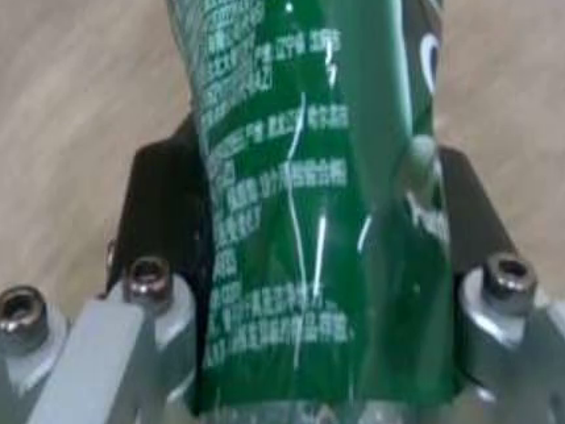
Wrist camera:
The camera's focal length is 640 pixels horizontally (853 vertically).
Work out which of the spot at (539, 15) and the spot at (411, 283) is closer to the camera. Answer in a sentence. Comparing the spot at (539, 15) and the spot at (411, 283), the smaller distance from the camera belongs to the spot at (411, 283).
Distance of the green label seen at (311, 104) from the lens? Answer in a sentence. Looking through the camera, the green label seen at (311, 104) is about 98 mm away.
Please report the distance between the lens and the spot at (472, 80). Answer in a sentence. Relative to the camera, the spot at (472, 80) sits at a depth of 317 mm.
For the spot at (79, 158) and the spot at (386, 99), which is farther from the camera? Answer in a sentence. Of the spot at (79, 158) and the spot at (386, 99), the one sitting further away is the spot at (79, 158).
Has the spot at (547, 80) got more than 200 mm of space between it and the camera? Yes
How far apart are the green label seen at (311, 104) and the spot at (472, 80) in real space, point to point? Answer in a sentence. The actual distance between the green label seen at (311, 104) and the spot at (472, 80) is close to 239 mm.
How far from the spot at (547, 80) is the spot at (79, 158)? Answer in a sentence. As the crow flies, the spot at (79, 158) to the spot at (547, 80) is 225 mm.
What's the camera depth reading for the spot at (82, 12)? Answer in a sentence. The distance from the camera to the spot at (82, 12) is 309 mm.
